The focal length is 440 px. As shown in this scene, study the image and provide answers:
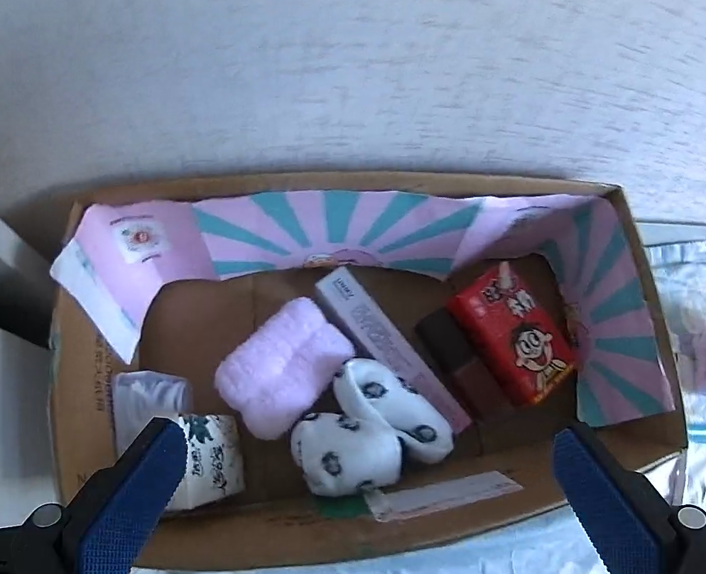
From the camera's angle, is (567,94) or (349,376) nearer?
(567,94)

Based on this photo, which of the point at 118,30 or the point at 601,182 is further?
the point at 601,182

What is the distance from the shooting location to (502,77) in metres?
0.148

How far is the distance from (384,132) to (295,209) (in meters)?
0.056

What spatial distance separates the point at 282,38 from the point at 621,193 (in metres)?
0.186

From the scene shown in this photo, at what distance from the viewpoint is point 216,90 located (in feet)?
0.470

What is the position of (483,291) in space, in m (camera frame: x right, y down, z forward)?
(0.074, 0.002, 0.241)

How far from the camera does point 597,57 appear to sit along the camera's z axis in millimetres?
134

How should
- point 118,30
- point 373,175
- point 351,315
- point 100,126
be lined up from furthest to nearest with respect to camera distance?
point 351,315 → point 373,175 → point 100,126 → point 118,30

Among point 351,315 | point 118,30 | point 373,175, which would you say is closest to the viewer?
point 118,30

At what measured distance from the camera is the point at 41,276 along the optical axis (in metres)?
0.199

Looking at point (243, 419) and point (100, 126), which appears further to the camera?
point (243, 419)

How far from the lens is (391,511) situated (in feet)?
0.562

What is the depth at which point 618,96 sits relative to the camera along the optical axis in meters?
0.154

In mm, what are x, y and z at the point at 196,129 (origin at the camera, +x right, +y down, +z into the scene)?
(-63, -64, 160)

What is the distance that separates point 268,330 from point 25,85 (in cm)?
16.7

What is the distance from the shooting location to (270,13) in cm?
11.6

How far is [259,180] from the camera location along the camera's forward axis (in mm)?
185

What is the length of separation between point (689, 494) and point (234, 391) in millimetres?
353

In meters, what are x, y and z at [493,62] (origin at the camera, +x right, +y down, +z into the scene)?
(0.051, -0.084, 0.140)

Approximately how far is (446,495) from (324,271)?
5.73 inches

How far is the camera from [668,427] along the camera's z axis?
0.582 feet

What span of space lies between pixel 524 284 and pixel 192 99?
0.677ft
